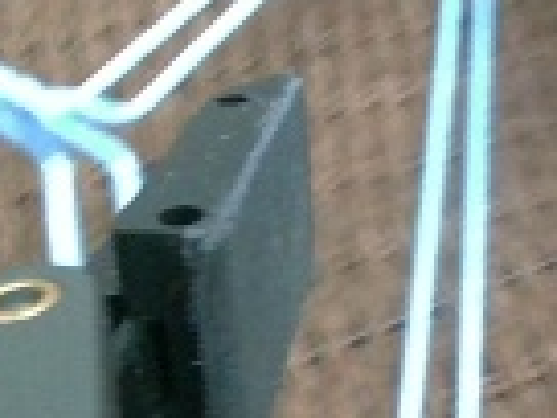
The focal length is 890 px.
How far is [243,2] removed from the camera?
0.301 metres

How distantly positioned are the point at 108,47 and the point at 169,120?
3.3 centimetres

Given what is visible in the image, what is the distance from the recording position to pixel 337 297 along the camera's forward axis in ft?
0.812

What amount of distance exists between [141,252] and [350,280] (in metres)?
0.172

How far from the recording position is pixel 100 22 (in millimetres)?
296

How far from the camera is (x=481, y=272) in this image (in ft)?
0.822

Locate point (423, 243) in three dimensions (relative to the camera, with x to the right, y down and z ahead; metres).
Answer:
(0.042, 0.010, 0.256)

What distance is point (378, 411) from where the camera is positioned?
231mm

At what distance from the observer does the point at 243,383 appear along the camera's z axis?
0.088m

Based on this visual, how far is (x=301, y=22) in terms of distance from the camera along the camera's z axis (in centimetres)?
29.8

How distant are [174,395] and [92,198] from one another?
0.183m

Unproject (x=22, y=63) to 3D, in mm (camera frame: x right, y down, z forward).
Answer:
(-73, -43, 288)

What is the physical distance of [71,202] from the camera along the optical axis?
261 millimetres

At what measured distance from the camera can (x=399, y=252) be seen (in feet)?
0.835

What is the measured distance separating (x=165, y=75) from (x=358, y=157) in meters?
0.064

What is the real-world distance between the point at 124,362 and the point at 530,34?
0.247 meters

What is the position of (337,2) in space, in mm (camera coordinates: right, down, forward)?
(21, -69, 302)
